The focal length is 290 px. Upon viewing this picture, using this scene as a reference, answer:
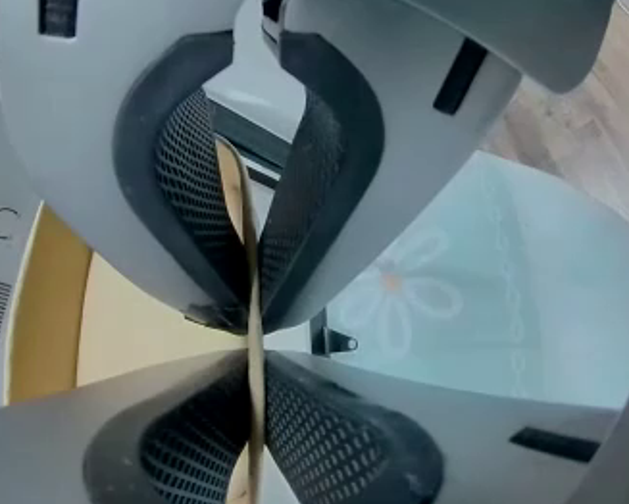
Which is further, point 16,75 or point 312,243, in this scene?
point 312,243

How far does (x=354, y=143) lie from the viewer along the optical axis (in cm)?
6.4

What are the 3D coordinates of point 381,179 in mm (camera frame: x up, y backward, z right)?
(18, -73, 17)

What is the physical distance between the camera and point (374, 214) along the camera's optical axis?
8.1cm

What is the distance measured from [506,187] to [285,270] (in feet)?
0.95

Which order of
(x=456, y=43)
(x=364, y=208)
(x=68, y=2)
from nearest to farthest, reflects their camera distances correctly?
(x=68, y=2) → (x=456, y=43) → (x=364, y=208)

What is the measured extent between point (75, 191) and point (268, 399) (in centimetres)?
8.2

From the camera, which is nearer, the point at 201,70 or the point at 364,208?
the point at 201,70

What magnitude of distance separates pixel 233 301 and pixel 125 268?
1.52 inches

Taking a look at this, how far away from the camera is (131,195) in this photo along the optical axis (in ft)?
0.20

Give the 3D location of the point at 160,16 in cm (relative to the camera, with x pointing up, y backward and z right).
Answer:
(4.1, -3.6, -2.6)

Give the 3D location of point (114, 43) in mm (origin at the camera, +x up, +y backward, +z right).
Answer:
(38, -37, -36)

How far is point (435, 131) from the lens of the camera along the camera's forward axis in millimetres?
65

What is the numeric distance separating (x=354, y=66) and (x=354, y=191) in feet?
0.10

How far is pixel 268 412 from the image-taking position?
87mm

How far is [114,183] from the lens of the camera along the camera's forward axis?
0.06 metres

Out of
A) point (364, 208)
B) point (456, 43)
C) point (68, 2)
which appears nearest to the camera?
point (68, 2)

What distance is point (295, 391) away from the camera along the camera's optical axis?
7.6 centimetres

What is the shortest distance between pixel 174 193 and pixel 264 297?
0.05 meters

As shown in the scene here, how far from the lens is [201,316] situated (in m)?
0.10

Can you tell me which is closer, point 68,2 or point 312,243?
point 68,2

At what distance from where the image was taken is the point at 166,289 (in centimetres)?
9.1
